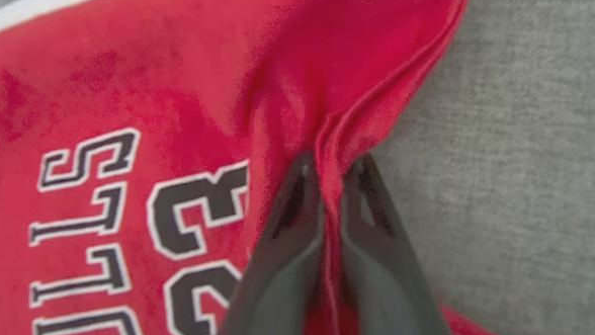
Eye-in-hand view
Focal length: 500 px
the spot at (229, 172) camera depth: 0.11 m
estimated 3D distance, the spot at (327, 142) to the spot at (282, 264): 0.03 m
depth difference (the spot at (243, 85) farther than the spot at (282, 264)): 0.03 m
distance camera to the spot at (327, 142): 0.10 m
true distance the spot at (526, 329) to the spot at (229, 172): 0.07 m
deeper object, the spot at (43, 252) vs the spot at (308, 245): The spot at (43, 252)
